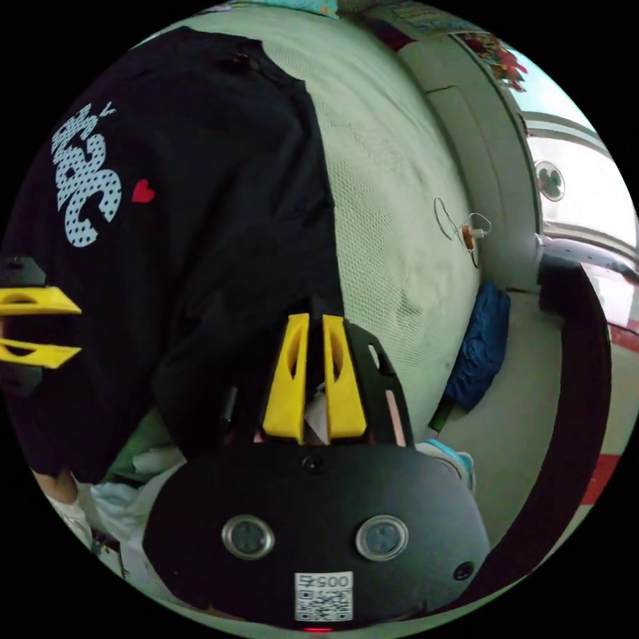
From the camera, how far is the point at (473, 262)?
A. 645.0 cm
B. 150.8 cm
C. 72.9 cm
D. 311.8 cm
C

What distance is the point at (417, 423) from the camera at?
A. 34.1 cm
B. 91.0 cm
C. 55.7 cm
C

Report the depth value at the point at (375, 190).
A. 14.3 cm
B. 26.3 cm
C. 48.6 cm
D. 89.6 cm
B

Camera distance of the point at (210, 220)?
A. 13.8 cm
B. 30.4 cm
A

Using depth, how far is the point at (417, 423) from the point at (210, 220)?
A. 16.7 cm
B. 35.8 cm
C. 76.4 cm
C

